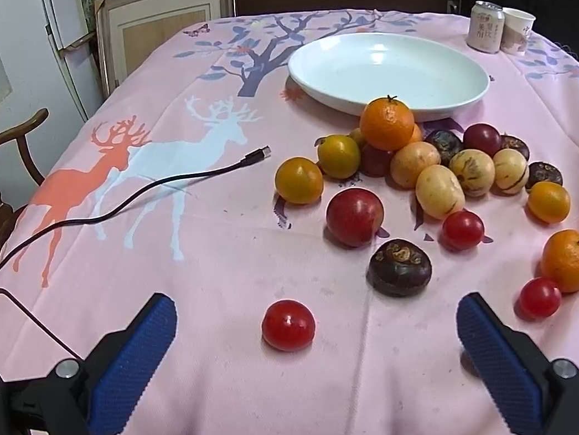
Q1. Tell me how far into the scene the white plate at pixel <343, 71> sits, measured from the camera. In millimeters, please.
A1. In this image, the depth of the white plate at pixel <343, 71> is roughly 445 mm.

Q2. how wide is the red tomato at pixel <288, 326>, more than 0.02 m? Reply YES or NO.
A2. YES

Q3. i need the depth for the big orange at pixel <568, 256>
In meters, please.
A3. The distance from the camera to the big orange at pixel <568, 256> is 0.186 m.

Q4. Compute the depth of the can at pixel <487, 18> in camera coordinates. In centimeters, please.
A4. The can at pixel <487, 18> is at a depth of 48.6 cm.

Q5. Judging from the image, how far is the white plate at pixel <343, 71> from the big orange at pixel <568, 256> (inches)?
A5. The distance separating the white plate at pixel <343, 71> and the big orange at pixel <568, 256> is roughly 14.3 in.

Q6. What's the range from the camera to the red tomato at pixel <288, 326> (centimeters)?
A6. The distance between the lens and the red tomato at pixel <288, 326> is 18.1 cm.

